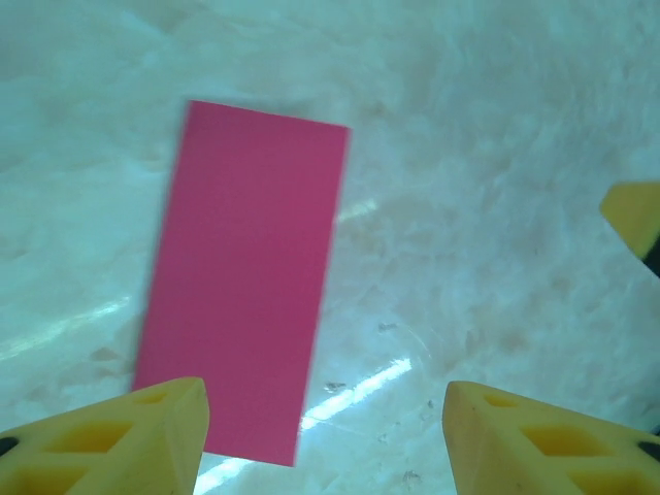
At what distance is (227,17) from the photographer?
0.817ft

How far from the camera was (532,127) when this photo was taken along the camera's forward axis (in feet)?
1.110

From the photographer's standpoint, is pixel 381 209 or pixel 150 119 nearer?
pixel 150 119

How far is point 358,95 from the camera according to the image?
11.06 inches

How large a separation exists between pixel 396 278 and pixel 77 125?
0.218 metres

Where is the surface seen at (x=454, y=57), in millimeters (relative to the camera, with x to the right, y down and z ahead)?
(101, -149, 310)

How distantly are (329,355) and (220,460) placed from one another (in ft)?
0.304

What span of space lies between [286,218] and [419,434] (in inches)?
7.39

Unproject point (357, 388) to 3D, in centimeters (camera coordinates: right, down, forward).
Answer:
(2.3, 9.4, 27.8)

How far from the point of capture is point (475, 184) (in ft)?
1.038

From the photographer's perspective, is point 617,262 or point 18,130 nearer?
point 18,130

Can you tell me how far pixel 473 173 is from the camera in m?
0.316

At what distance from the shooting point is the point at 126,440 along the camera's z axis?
64 millimetres

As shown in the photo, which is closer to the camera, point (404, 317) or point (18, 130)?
point (18, 130)

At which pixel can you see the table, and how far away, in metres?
(495, 206), 0.323 metres

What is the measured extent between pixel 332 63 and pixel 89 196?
0.573 feet

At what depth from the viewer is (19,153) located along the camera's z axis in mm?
211

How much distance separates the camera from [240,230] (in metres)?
0.239
